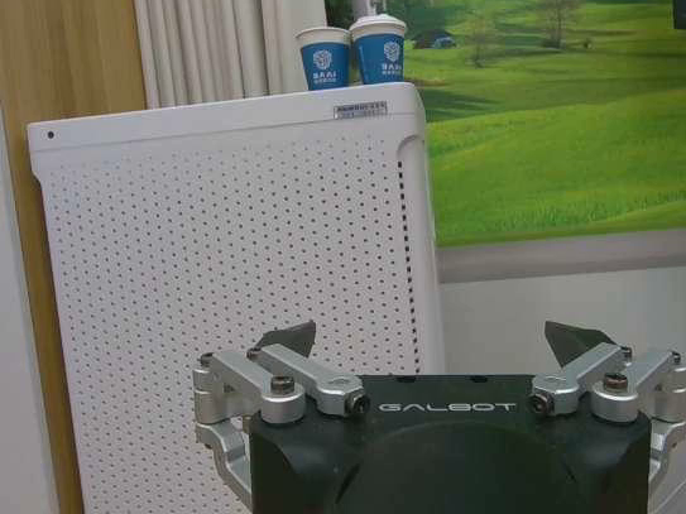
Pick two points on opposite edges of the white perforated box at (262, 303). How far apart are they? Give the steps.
True size ≈ 54.7 cm
Edge pixels: (61, 326), (435, 284)
Size in the image = √((435 − 61)² + (326 − 284)²) = 376 px
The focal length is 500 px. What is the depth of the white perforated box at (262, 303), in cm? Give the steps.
Depth = focal length × true size ÷ size in the image = 500 × 54.7 ÷ 376 = 72.7 cm
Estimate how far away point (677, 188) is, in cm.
107.4
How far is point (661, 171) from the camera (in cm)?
107.5
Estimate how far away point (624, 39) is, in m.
1.06
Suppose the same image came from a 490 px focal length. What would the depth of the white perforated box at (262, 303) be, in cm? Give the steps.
Depth = focal length × true size ÷ size in the image = 490 × 54.7 ÷ 376 = 71.3 cm
